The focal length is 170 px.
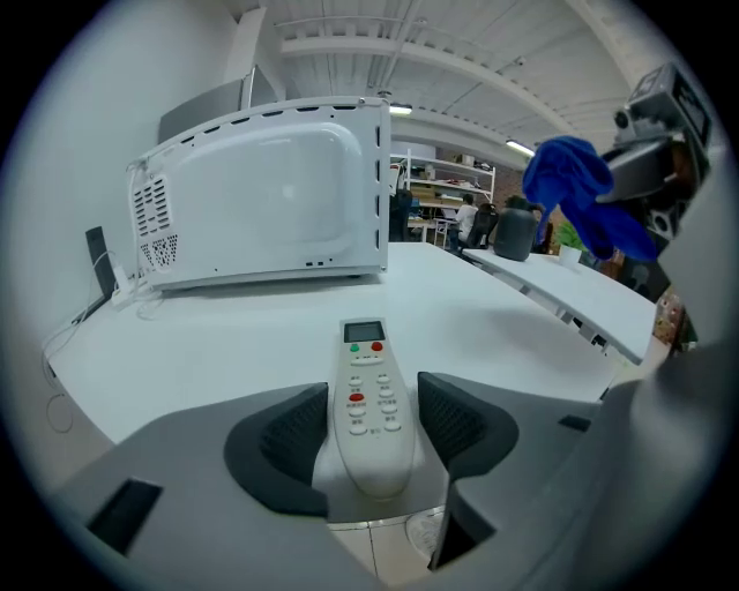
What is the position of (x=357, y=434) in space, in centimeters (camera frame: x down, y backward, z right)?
(6.7, -6.7, -0.7)

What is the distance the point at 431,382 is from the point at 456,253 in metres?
3.401

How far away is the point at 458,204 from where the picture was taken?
3.088 m

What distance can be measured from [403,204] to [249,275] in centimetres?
152.9

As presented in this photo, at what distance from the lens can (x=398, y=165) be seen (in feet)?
3.988

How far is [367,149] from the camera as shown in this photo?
178 mm

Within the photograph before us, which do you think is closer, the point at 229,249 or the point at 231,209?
the point at 231,209

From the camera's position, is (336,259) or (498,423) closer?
(498,423)

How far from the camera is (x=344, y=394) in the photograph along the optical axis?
9.2 cm

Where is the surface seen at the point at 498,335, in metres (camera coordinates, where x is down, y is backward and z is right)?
(0.046, -0.157, 0.132)

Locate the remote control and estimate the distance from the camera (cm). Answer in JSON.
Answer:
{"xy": [370, 398], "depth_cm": 8.1}

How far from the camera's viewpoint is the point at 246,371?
11.7cm

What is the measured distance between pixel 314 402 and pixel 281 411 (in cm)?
2.2

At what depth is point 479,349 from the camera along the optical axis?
141 mm

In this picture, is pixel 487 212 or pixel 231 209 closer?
pixel 231 209

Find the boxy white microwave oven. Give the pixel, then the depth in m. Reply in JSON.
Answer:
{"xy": [266, 191], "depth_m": 0.168}

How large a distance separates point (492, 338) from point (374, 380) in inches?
5.32

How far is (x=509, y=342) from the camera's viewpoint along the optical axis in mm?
146

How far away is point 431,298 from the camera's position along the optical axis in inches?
9.00
